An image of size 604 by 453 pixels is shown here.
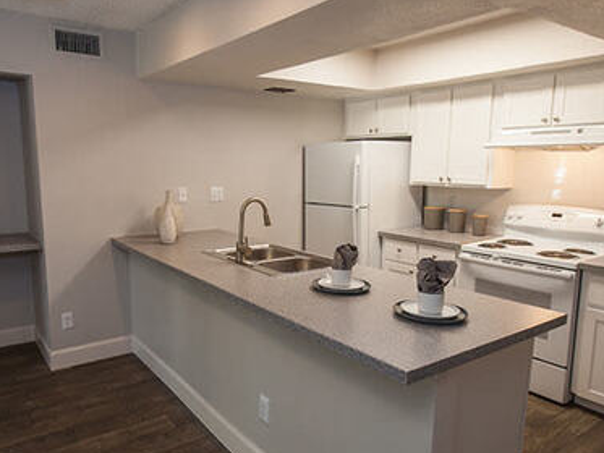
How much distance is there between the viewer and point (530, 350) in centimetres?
181

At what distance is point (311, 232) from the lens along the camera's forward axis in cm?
429

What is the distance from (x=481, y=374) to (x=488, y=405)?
14 centimetres

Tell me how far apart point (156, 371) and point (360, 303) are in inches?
75.1

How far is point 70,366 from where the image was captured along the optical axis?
3.20 m

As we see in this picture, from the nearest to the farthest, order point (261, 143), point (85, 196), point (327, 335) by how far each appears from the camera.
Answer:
point (327, 335) → point (85, 196) → point (261, 143)

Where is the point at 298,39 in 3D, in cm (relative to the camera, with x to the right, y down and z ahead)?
(-2, -90, 226)

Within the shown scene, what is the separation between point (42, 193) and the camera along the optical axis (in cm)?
297

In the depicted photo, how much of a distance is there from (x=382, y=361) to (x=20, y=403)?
247 centimetres

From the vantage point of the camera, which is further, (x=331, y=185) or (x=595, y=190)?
(x=331, y=185)

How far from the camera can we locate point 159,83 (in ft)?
11.1

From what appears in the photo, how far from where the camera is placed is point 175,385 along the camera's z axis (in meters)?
2.88

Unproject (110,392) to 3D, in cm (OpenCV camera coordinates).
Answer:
(-123, 106, 288)

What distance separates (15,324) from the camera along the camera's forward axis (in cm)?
354

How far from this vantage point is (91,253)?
127 inches

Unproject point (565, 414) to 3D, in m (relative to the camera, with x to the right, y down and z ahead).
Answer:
(1.51, 1.09, 2.82)

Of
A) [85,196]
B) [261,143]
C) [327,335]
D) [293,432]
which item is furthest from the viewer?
[261,143]

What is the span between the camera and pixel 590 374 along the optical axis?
2.81 metres

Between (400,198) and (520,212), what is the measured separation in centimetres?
93

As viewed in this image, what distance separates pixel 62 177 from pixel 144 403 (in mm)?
1589

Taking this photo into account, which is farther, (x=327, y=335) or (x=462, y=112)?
(x=462, y=112)

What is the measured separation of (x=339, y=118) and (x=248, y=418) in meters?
3.07

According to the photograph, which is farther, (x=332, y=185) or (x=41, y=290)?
(x=332, y=185)
